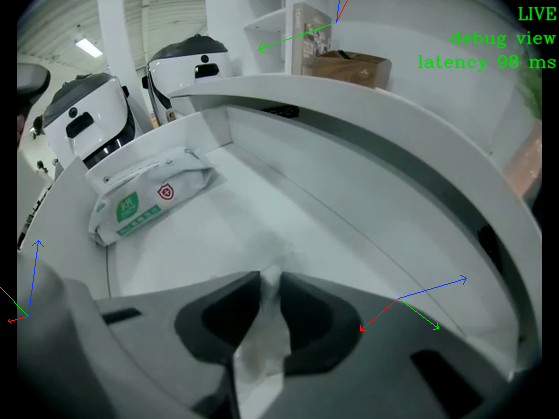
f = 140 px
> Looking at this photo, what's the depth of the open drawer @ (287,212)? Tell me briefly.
165 mm.
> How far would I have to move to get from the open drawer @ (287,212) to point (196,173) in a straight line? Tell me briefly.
The distance is about 132 mm.
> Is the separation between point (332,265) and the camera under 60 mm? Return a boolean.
False
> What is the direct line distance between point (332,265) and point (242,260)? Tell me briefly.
I'd say 91 mm.
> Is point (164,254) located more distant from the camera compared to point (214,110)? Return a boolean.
False
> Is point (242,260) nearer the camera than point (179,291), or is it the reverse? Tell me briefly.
Closer: point (179,291)
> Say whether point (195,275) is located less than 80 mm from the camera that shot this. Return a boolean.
False
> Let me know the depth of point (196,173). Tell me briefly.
162 mm.
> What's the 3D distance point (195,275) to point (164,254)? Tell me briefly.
Around 51 mm, point to point.
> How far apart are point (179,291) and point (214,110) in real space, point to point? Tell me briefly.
Around 276 mm.
